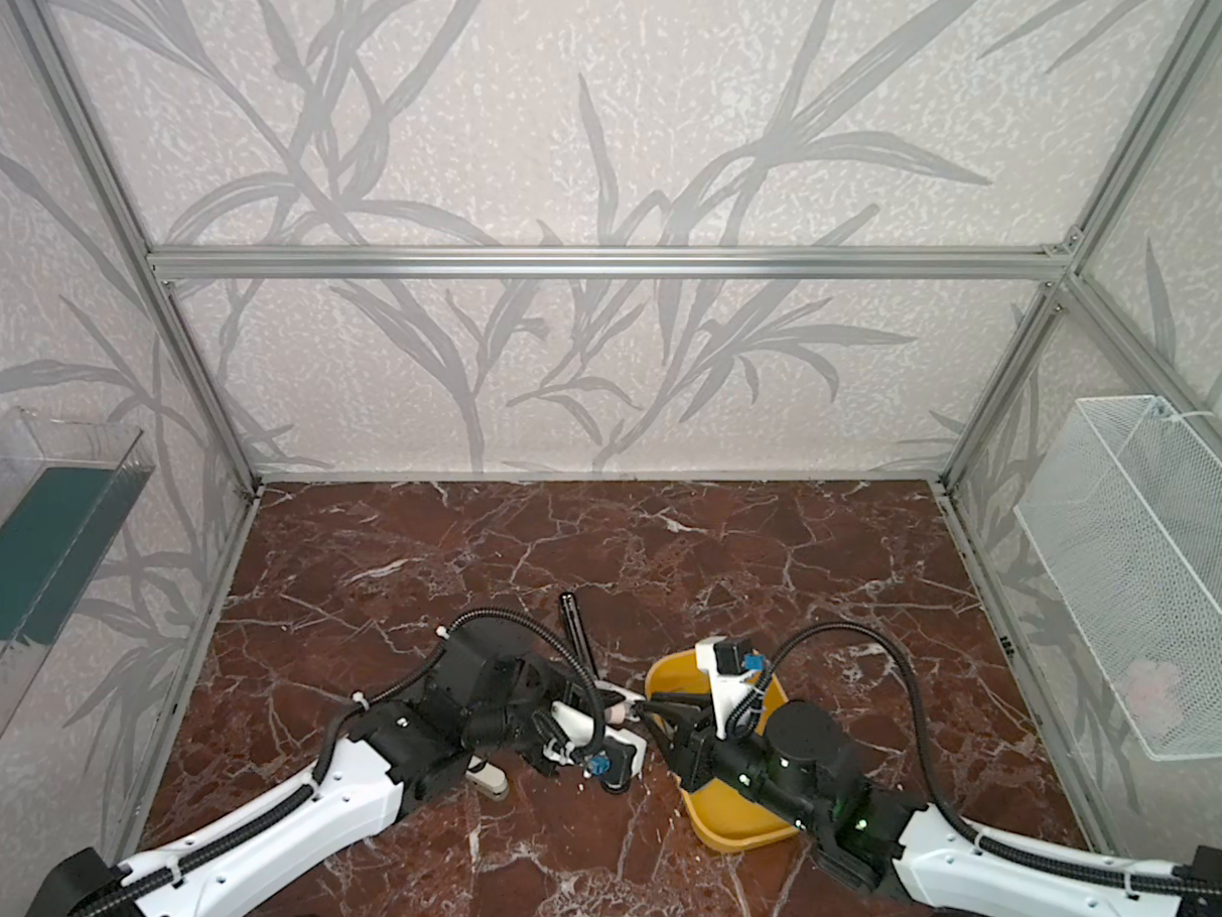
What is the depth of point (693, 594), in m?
1.091
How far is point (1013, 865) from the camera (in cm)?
52.4
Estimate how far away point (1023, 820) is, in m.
0.884
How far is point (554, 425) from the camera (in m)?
1.206
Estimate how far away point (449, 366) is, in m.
1.116
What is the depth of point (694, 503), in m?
1.214
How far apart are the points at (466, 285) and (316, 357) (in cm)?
26.0
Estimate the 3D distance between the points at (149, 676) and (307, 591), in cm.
23.3
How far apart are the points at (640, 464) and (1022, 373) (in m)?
0.581
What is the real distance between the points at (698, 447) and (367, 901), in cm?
82.3
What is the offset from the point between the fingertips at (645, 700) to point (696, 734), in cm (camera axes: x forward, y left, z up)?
-10.1, -3.7, -1.0
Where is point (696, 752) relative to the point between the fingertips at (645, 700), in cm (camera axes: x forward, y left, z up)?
-10.2, -3.7, -2.6
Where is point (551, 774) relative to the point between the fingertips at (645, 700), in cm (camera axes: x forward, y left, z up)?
-10.0, 9.8, -4.7
